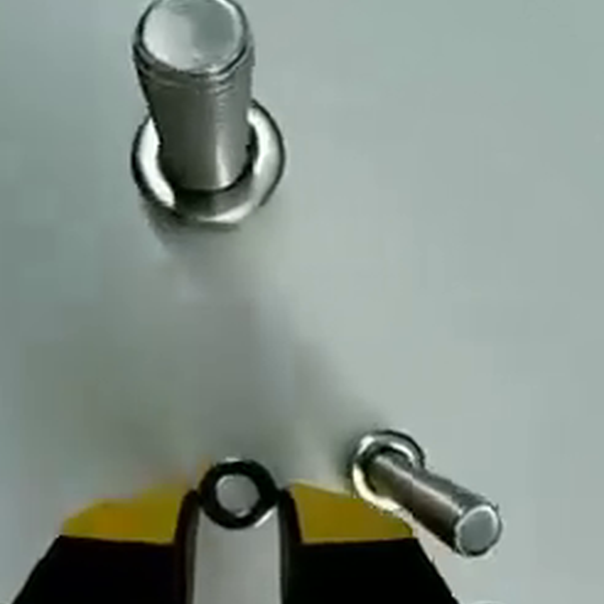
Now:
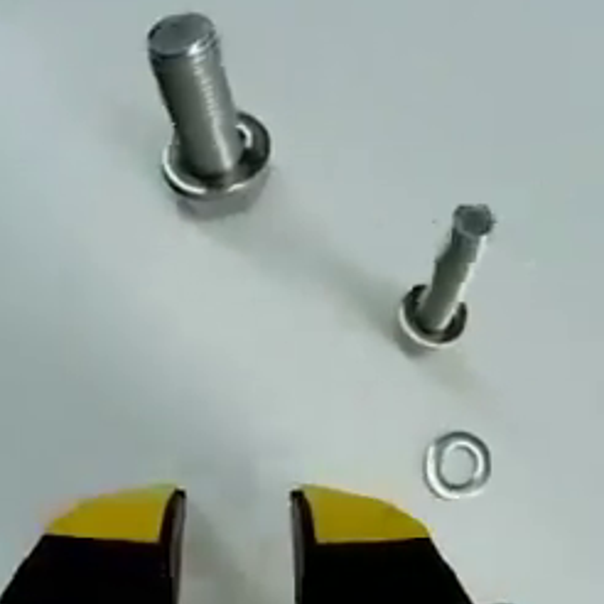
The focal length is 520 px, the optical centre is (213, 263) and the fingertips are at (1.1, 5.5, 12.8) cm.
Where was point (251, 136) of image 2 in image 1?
[263, 150]
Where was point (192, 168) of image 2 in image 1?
[173, 175]
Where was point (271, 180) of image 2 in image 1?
[274, 202]
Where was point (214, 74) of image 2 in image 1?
[233, 93]
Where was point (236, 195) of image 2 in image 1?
[225, 223]
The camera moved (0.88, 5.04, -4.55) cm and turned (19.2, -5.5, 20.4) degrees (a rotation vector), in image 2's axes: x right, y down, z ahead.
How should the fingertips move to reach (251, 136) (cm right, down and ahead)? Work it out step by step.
In image 1: (263, 150)
Lens distortion: small
With the camera's turn undone = (263, 150) rotated by (-19.2, 5.5, -20.4) degrees = (300, 303)
Shift in y = 303 − 136 = 167 px
Pixels from centre = 303 − 263 = 40 px
Depth = (focal length × move down − pixels from centre × move ahead) / shift = (520 × 5.04 − 40 × (-4.55)) / 167 = (2620.8 − (-182)) / 167 = 2802.8 / 167 = 16.8 cm
Right of the camera = (x − centre x) × depth / focal length = (251 − 213) × 16.8 / 520 = 1.2 cm
Down from the camera = (y − centre y) × depth / focal length = (136 − 263) × 16.8 / 520 = -4.1 cm
From the fingertips = (right, down, depth) − fingertips = (1.2, -4.1, 16.8) − (1.1, 5.5, 12.8) = (0.1, -9.6, 4.0) cm
Is that point where the fingertips would close? no
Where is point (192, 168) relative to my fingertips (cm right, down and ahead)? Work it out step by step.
In image 1: (173, 175)
Lens distortion: small
With the camera's turn undone = (173, 175) rotated by (-19.2, 5.5, -20.4) degrees = (225, 358)
Shift in y = 358 − 168 = 190 px
Pixels from centre = 358 − 263 = 95 px
Depth = (focal length × move down − pixels from centre × move ahead) / shift = (520 × 5.04 − 95 × (-4.55)) / 190 = (2620.8 − (-432.25)) / 190 = 3053.05 / 190 = 16.1 cm
Right of the camera = (x − centre x) × depth / focal length = (192 − 213) × 16.1 / 520 = -0.7 cm
Down from the camera = (y − centre y) × depth / focal length = (168 − 263) × 16.1 / 520 = -2.9 cm
From the fingertips = (right, down, depth) − fingertips = (-0.7, -2.9, 16.1) − (1.1, 5.5, 12.8) = (-1.8, -8.4, 3.3) cm
Is that point where the fingertips would close? no
